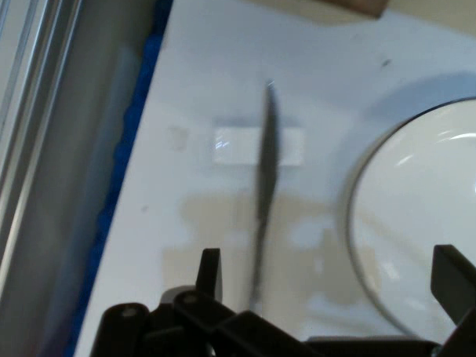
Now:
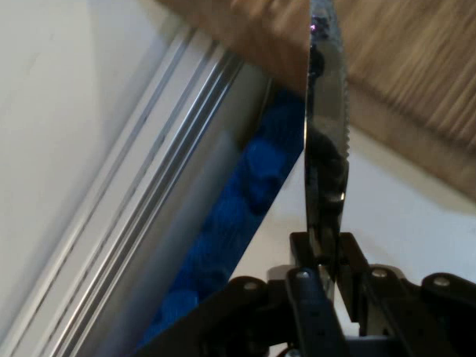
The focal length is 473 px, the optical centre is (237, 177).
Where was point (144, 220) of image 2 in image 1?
[35, 129]
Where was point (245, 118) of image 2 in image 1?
[132, 14]
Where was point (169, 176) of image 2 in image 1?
[50, 75]
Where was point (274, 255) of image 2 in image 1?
[170, 123]
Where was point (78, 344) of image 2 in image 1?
[1, 271]
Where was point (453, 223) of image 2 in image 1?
[335, 40]
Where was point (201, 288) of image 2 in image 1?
hidden
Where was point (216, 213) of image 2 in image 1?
[129, 123]
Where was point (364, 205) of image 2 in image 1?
[247, 47]
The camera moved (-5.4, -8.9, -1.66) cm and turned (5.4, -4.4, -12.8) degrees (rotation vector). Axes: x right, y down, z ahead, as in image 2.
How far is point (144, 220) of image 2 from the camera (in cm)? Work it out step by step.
In image 1: (35, 129)
Lens distortion: small
Without the rotation = (35, 129) rotated by (-5.4, 4.4, 12.8) degrees = (88, 136)
Disparity in y = 136 − 220 = -84 px
Pixels from centre = 136 − 177 = -41 px
Depth = (focal length × move down − pixels from centre × move ahead) / disparity = (473 × (-8.9) − (-41) × (-1.66)) / (-84) = (-4209.7 − 68.06) / (-84) = -4277.76 / (-84) = 50.9 cm
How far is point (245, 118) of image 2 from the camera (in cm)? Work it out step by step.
In image 1: (132, 14)
Lens distortion: small
Without the rotation = (132, 14) rotated by (-5.4, 4.4, 12.8) degrees = (204, 49)
Disparity in y = 49 − 118 = -69 px
Pixels from centre = 49 − 177 = -128 px
Depth = (focal length × move down − pixels from centre × move ahead) / disparity = (473 × (-8.9) − (-128) × (-1.66)) / (-69) = (-4209.7 − 212.48) / (-69) = -4422.18 / (-69) = 64.1 cm
